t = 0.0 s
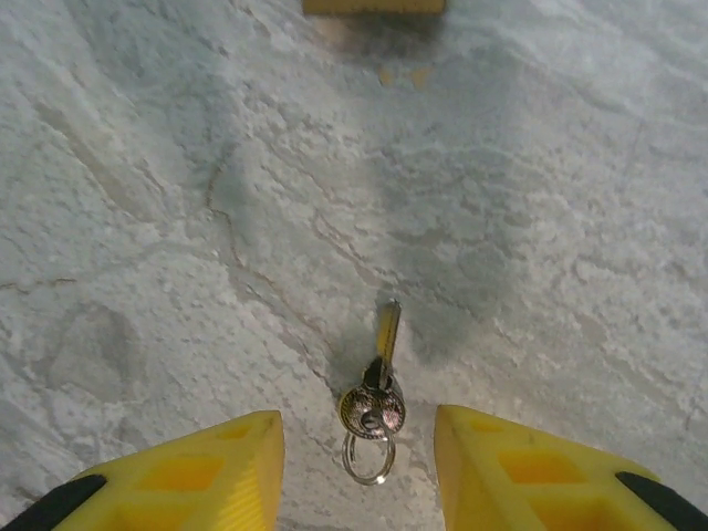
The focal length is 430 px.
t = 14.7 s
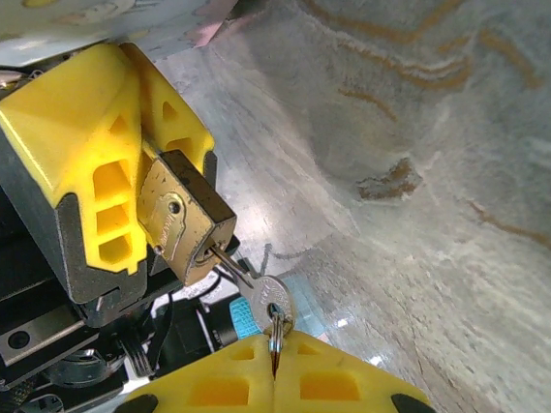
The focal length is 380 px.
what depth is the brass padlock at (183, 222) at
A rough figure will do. 10 cm
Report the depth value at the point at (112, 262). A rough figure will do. 11 cm
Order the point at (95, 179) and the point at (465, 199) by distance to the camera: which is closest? The point at (465, 199)
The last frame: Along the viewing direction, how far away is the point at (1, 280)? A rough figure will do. 12 cm
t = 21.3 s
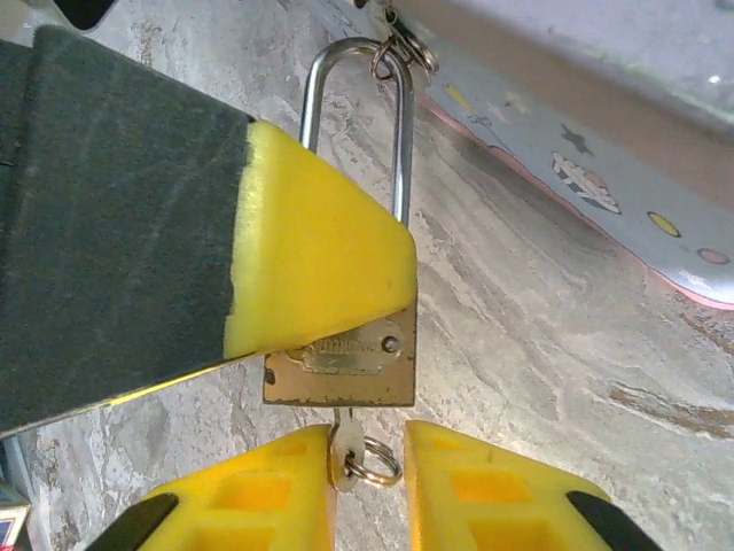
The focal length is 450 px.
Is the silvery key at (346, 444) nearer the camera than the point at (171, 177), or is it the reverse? The point at (171, 177)
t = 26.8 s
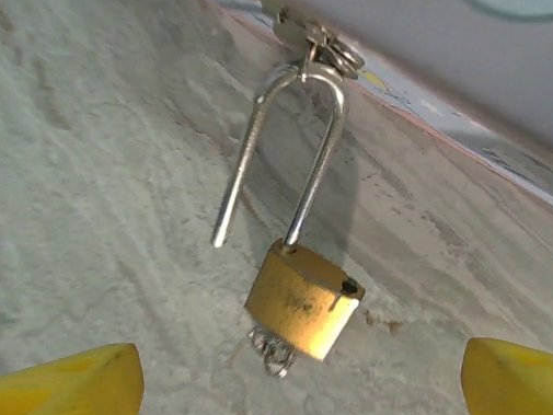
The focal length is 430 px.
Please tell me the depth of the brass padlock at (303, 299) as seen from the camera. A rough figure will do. 12 cm
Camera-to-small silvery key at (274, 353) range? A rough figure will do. 14 cm
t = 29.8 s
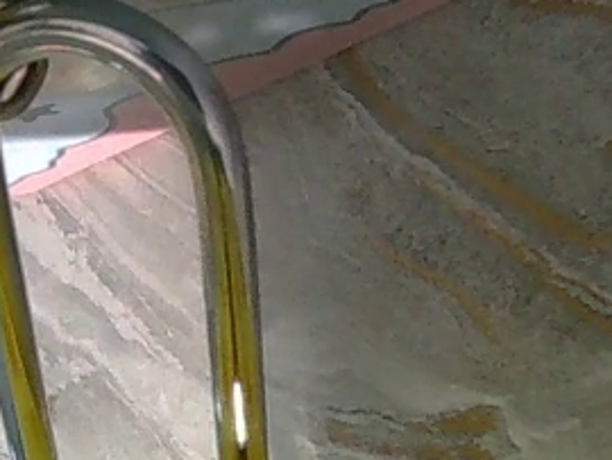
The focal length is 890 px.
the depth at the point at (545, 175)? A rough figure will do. 8 cm
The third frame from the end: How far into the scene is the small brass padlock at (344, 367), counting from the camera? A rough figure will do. 8 cm
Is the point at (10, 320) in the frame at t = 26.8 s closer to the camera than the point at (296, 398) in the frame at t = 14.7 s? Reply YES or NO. NO
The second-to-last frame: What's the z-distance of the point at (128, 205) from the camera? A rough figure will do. 17 cm
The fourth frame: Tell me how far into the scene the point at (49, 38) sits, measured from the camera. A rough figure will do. 18 cm
